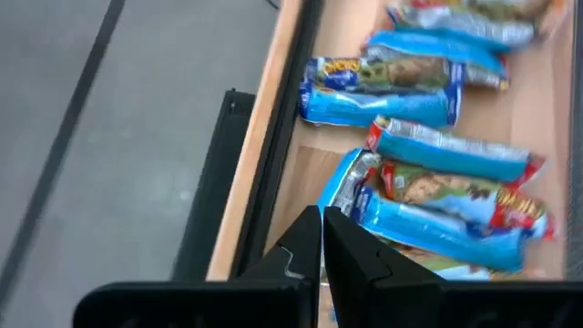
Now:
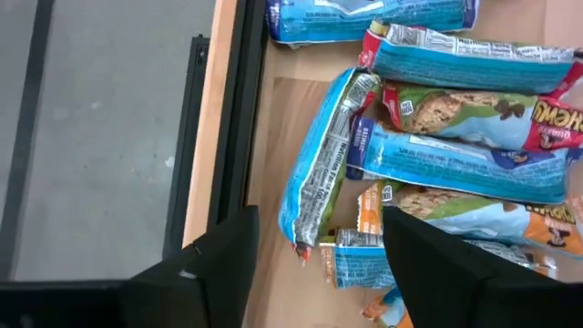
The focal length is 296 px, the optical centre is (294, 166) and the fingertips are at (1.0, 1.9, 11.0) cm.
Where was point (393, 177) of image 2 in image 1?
[384, 235]
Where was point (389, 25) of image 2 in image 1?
[389, 119]
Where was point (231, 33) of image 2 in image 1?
[271, 109]
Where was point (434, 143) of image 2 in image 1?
[418, 212]
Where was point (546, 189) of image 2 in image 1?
[505, 259]
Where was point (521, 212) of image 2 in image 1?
[484, 275]
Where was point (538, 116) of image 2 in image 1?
[501, 200]
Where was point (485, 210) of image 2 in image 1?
[454, 269]
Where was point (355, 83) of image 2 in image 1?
[361, 160]
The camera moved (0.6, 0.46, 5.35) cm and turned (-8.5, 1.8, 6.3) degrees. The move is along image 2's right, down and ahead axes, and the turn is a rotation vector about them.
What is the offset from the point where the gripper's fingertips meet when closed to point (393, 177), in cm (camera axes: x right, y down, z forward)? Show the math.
In image 1: (384, 235)
Lens distortion: small
With the camera's turn undone = (384, 235) rotated by (8.5, -1.8, -6.3) degrees = (377, 180)
Shift in x = 377 − 393 = -16 px
Pixels from centre = 377 − 294 = 83 px
Depth = (focal length × move right − pixels from centre × move ahead) / shift = (296 × 0.6 − 83 × 5.35) / (-16) = (177.6 − 444.05) / (-16) = -266.45 / (-16) = 16.7 cm
Right of the camera = (x − centre x) × depth / focal length = (393 − 294) × 16.7 / 296 = 5.6 cm
Down from the camera = (y − centre y) × depth / focal length = (177 − 166) × 16.7 / 296 = 0.6 cm
From the fingertips = (right, down, depth) − fingertips = (5.6, 0.6, 16.7) − (1.0, 1.9, 11.0) = (4.6, -1.3, 5.7) cm
If I closed now, would that point be between the fingertips? no
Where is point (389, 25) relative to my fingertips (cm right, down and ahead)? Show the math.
In image 1: (389, 119)
Lens distortion: small
With the camera's turn undone = (389, 119) rotated by (8.5, -1.8, -6.3) degrees = (374, 63)
Shift in y = 63 − 25 = 38 px
Pixels from centre = 63 − 166 = -103 px
Depth = (focal length × move down − pixels from centre × move ahead) / shift = (296 × 0.46 − (-103) × 5.35) / 38 = (136.16 − (-551.05)) / 38 = 687.21 / 38 = 18.1 cm
Right of the camera ≈ 5.9 cm
Down from the camera ≈ -8.8 cm
From the fingertips = (right, down, depth) − fingertips = (5.9, -8.8, 18.1) − (1.0, 1.9, 11.0) = (4.9, -10.7, 7.1) cm
If I closed now, would that point be between the fingertips? no
